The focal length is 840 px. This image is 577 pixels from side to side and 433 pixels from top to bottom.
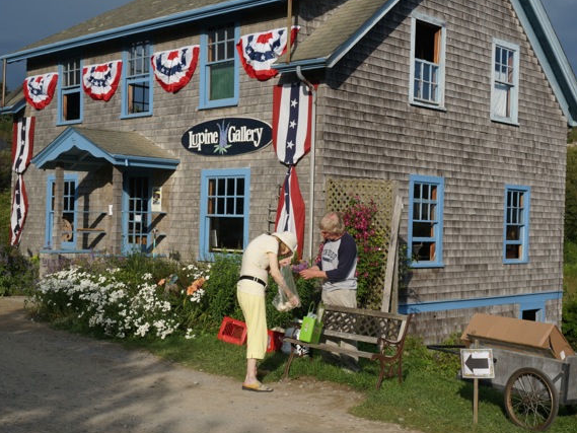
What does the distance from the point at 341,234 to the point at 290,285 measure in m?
0.89

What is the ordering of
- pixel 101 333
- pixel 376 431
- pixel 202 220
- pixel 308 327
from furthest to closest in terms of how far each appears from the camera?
pixel 202 220 → pixel 101 333 → pixel 308 327 → pixel 376 431

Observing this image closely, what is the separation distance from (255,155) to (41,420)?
329 inches

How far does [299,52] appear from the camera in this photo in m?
14.6

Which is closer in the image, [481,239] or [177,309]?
[177,309]

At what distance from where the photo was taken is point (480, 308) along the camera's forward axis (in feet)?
58.8

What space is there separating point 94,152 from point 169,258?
258cm

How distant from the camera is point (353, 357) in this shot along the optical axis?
1039 centimetres

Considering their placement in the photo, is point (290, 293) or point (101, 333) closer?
point (290, 293)

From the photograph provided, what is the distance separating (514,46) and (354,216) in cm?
751

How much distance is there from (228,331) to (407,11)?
24.5 feet

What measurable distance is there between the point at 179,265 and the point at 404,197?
4429 mm

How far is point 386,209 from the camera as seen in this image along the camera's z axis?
45.6 feet

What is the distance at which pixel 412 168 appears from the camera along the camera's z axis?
16.2 metres

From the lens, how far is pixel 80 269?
49.5 ft

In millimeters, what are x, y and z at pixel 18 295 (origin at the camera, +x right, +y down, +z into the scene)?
(-5901, 1731, 18324)

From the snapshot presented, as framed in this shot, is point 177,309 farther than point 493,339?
Yes

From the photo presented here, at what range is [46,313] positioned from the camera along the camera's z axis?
14.4 meters

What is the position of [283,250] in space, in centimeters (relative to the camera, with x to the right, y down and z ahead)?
(-6, 39, 943)

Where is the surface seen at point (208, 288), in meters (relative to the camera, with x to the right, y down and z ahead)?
(-1.22, 1.10, 12.75)

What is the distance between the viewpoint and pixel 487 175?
1791 centimetres

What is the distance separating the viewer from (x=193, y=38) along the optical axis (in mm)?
16925

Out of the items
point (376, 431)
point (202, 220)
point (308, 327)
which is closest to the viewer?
point (376, 431)
